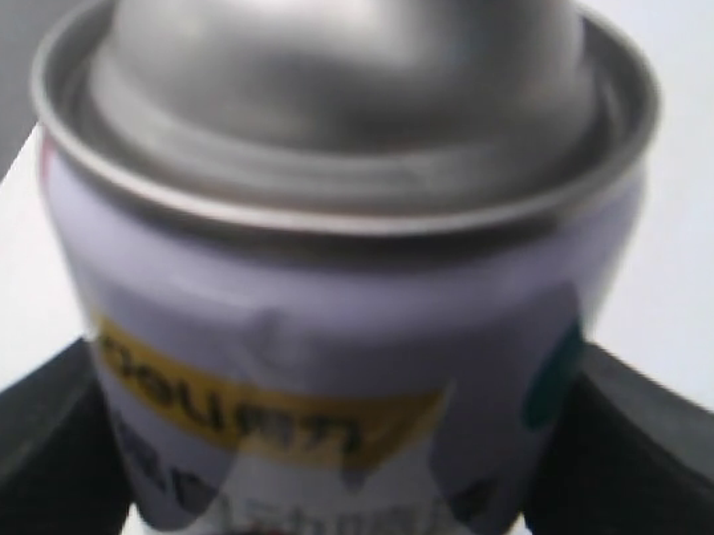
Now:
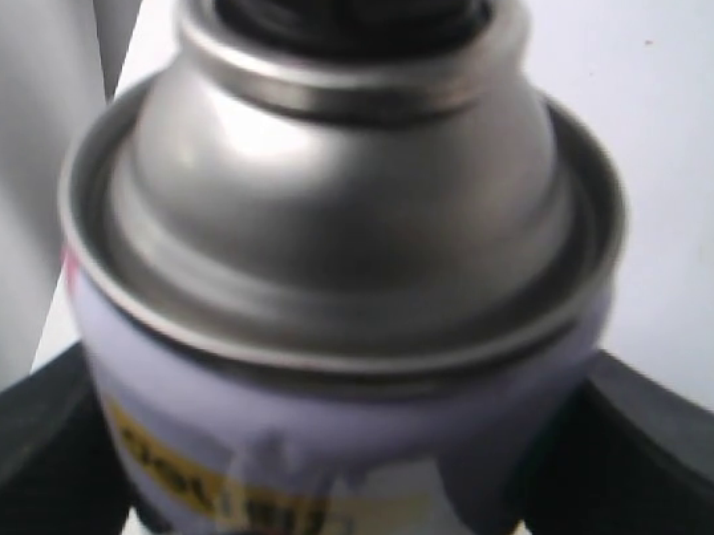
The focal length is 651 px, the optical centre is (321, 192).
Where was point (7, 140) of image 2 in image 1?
out of view
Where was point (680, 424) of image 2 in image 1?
on the gripper
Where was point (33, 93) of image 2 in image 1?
out of view
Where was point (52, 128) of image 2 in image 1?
out of view
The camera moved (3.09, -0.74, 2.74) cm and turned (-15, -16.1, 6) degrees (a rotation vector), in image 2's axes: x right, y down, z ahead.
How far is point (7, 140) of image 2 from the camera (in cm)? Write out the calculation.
In image 1: out of view, so can't triangulate
Depth by eye ≈ 67.6 cm
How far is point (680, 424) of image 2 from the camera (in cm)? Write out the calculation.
In image 1: it moves with the camera, so can't triangulate
Depth by eye ≈ 7.4 cm
